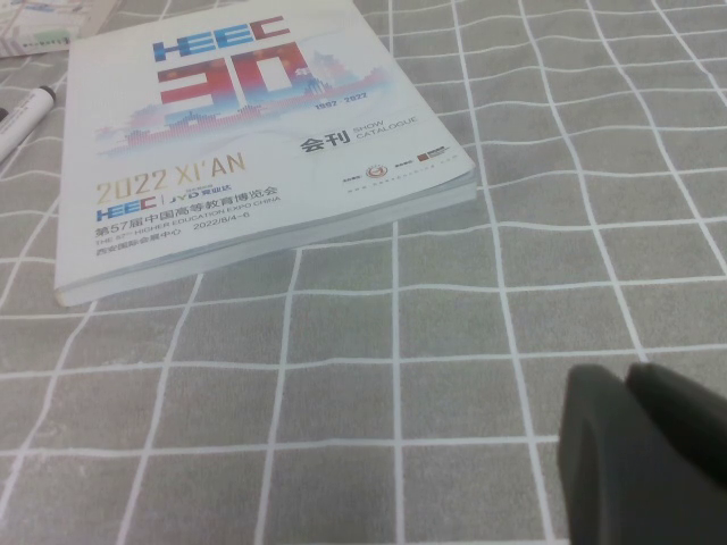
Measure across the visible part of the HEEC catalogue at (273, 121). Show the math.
True size ≈ 20.2 cm
Endpoints: (61, 177), (414, 85)
Size in the image = √((414 - 61)² + (177 - 85)²) = 365 px
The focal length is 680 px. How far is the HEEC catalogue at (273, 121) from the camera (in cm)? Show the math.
Distance = focal length × true size / size in the image = 680 × 20.2 / 365 = 37.6 cm
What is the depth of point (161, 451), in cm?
25.1
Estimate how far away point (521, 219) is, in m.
0.317
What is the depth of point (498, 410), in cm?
24.3
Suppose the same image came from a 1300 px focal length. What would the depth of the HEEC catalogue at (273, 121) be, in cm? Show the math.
Distance = focal length × true size / size in the image = 1300 × 20.2 / 365 = 71.9 cm
